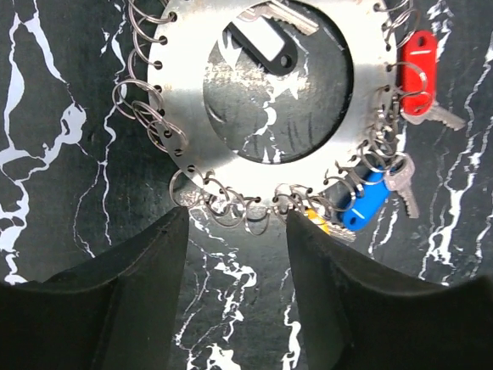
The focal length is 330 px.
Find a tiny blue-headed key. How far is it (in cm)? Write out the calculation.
Pixel: (357, 217)
Opposite edges: (350, 229), (383, 179)
Apparent span = √((383 − 350)² + (229 − 179)²) = 60 px
Physical span ≈ 3.9 cm
Distance = focal length × physical span ÷ apparent span = 330 × 3.9 ÷ 60 = 21.4 cm
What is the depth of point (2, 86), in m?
0.15
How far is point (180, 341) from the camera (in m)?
0.22
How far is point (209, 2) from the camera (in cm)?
15.5
